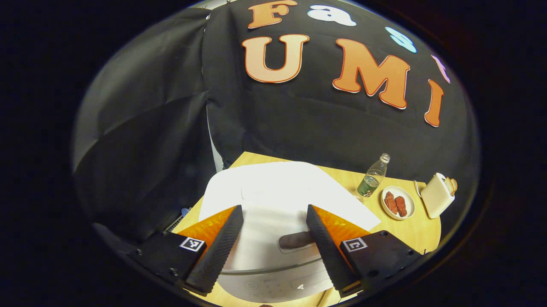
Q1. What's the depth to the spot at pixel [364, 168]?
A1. About 57.1 cm

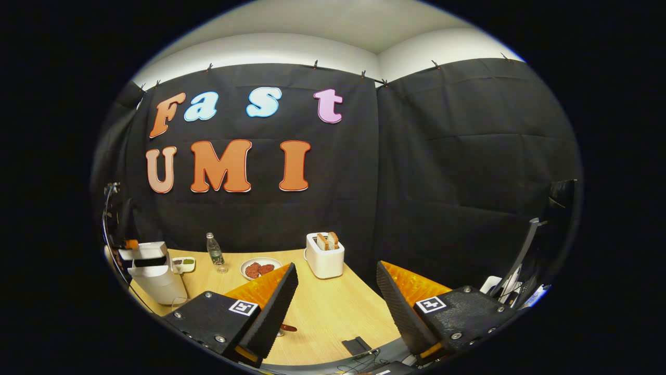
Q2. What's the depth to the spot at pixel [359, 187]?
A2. About 98.8 cm

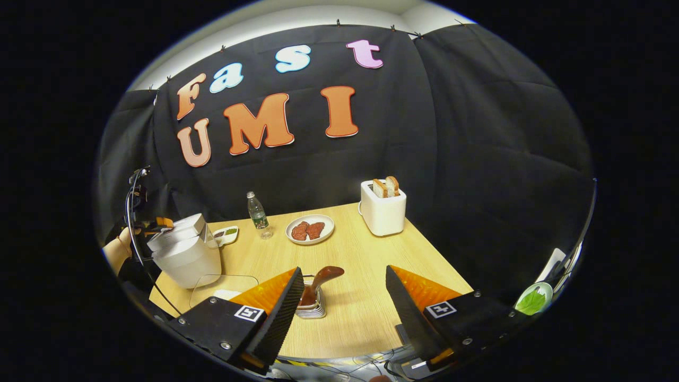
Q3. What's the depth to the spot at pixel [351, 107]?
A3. About 69.9 cm

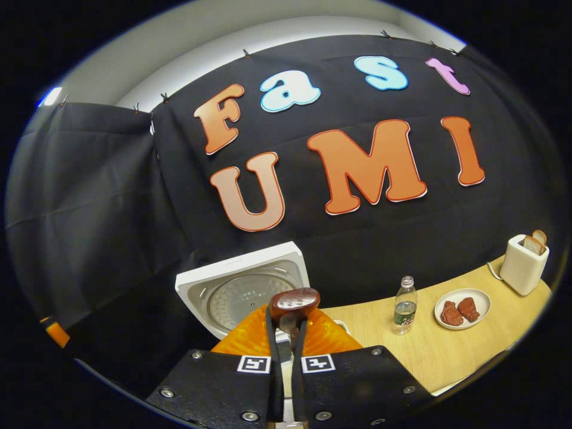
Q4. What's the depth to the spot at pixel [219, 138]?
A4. About 75.0 cm

